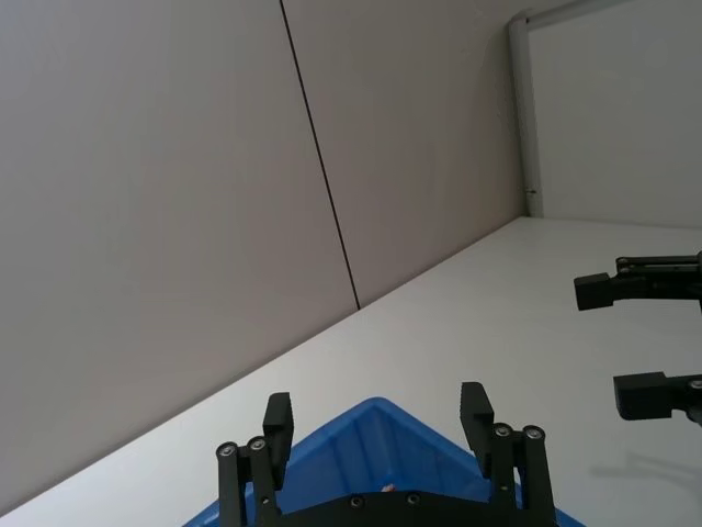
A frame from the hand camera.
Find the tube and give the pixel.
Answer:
No tube visible
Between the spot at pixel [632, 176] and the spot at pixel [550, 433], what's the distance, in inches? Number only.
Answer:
19.8
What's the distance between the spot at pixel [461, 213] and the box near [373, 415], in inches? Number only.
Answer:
19.5
